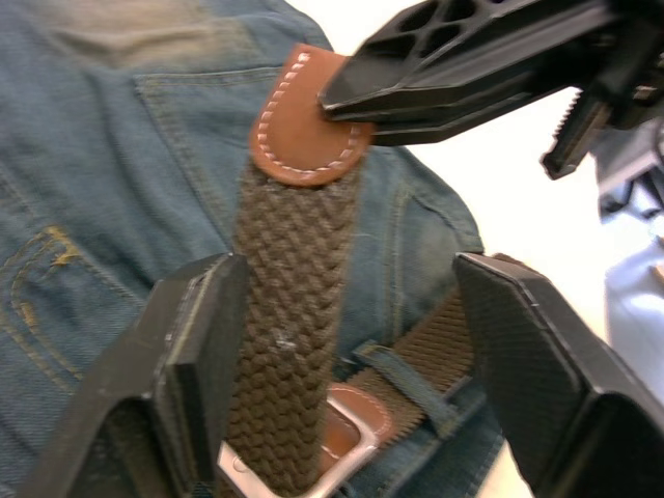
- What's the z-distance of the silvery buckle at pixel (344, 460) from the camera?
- 10.7 cm
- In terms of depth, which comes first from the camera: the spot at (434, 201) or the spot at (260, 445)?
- the spot at (260, 445)
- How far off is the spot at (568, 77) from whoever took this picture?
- 11.1 cm
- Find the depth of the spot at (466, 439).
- 18.8 cm
